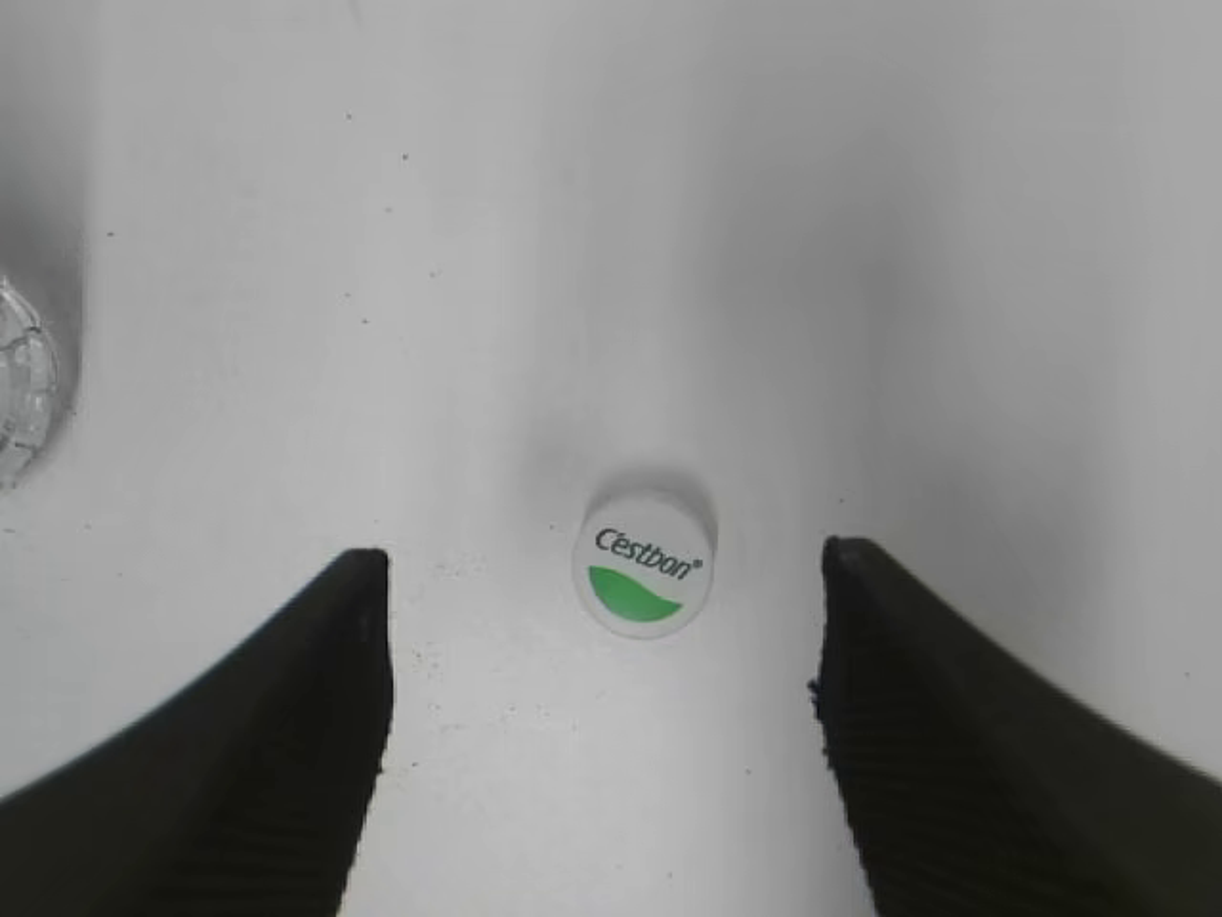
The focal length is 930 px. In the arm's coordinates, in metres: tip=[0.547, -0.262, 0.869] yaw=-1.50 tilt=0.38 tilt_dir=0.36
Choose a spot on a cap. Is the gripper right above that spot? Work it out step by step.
Cap: at (648, 562)
Where the gripper would land: (639, 522)
Offset right in the picture ≈ 0.001 m
Offset up in the picture ≈ -0.008 m
Picture right, in the arm's axes = (cos(yaw), sin(yaw)) = (cos(-1.50), sin(-1.50)) = (0.071, -0.997)
Picture up, in the arm's axes = (-sin(yaw), cos(yaw)) = (0.997, 0.071)
Move = offset right × picture right + offset up × picture up = 0.001 × (0.071, -0.997) + (-0.008) × (0.997, 0.071) = (-0.008, -0.002) m
New position = tip + move = (0.547, -0.262) + (-0.008, -0.002) = (0.539, -0.264) m
Distance to move = √((-0.008)² + (-0.002)²) = 0.008 m
Lined up (within 0.02 m)? 0.008 < 0.02, so yes
